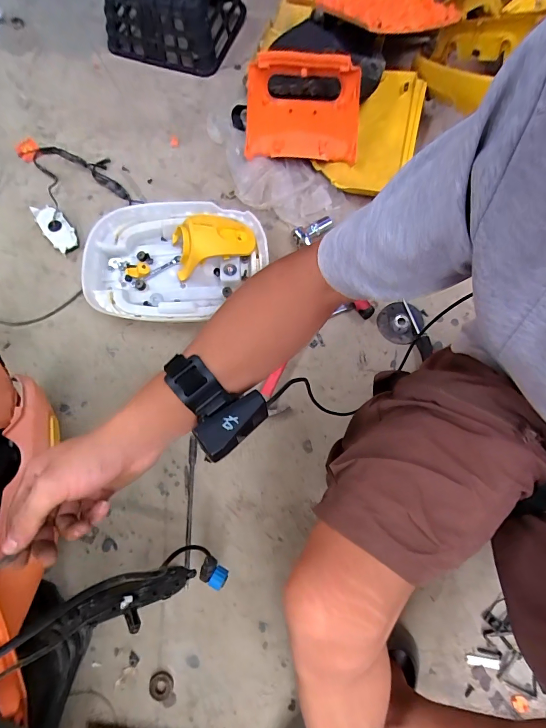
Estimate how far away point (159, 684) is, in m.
0.527
